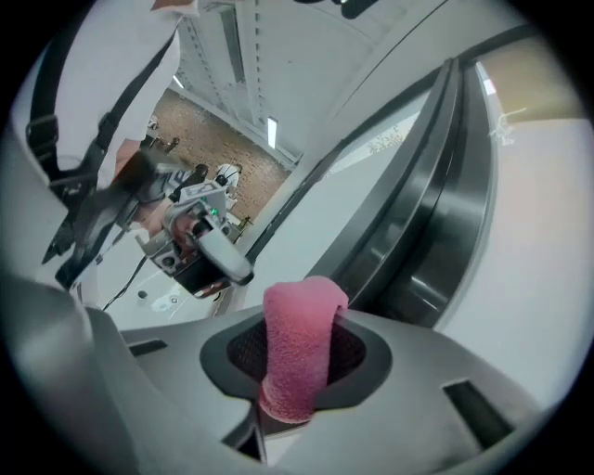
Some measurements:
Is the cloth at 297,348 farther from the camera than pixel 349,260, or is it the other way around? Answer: pixel 349,260
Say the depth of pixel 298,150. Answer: 315.3cm
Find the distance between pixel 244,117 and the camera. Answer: 277.0cm
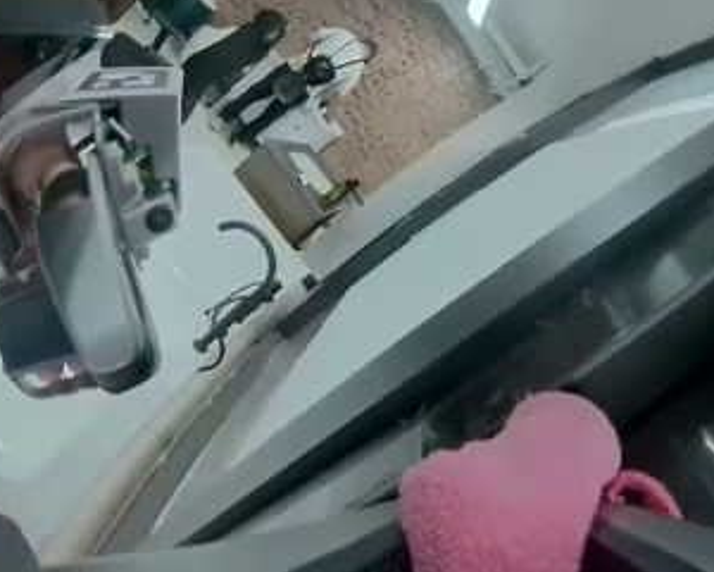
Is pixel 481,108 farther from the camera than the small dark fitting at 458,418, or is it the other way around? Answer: pixel 481,108
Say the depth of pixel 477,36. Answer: 307.1cm
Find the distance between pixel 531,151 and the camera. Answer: 148.4cm
